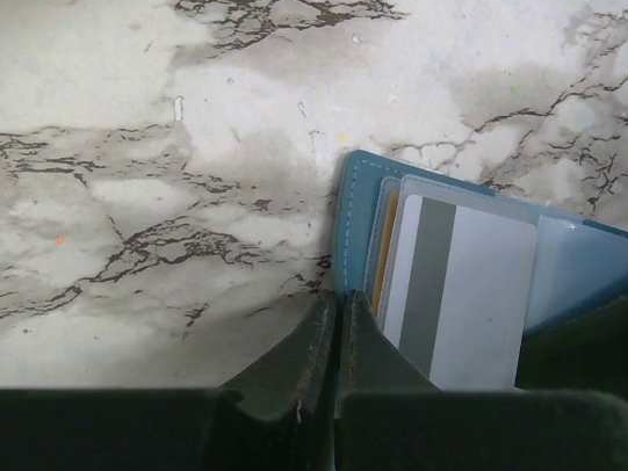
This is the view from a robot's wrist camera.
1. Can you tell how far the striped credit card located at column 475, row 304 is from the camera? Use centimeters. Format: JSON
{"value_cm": 16.2}
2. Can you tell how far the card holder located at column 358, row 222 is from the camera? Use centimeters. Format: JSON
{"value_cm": 15.2}
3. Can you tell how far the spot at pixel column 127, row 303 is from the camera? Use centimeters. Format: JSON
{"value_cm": 13.8}
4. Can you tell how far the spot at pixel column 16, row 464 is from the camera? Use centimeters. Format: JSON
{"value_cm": 3.3}
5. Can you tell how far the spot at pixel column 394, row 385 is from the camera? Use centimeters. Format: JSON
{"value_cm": 7.9}
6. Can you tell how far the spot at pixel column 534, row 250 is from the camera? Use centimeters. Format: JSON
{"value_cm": 17.2}
